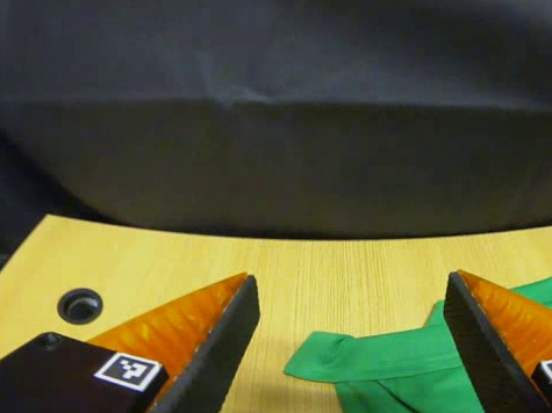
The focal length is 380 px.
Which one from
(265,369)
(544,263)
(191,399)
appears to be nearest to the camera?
(191,399)

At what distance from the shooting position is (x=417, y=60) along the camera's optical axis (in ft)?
0.824

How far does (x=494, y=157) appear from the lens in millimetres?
297

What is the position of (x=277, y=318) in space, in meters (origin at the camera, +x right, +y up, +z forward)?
(-0.003, -0.113, 0.316)

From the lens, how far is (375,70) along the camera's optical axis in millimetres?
263

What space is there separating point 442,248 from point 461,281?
24.6 cm

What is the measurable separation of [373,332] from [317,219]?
142 mm

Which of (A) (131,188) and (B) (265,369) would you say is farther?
(A) (131,188)

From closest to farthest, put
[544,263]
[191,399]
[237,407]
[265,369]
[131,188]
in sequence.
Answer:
[191,399]
[237,407]
[265,369]
[544,263]
[131,188]

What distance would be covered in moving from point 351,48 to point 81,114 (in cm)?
27.4

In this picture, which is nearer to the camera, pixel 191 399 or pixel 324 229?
pixel 191 399

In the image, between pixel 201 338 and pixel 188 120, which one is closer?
pixel 201 338

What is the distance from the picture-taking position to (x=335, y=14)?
241 millimetres

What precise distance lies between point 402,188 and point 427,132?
0.227 feet

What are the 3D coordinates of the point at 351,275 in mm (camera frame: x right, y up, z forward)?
(69, -77, 347)

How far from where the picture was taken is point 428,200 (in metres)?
0.342

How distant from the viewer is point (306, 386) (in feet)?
0.845

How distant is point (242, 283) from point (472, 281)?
90mm

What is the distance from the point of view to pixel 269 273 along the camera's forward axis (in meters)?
0.363

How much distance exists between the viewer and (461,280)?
0.132 metres

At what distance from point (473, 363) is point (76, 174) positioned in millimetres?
425

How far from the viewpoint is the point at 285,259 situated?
1.229 feet

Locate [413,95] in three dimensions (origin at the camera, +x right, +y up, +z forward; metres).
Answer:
(0.109, 0.100, 0.271)
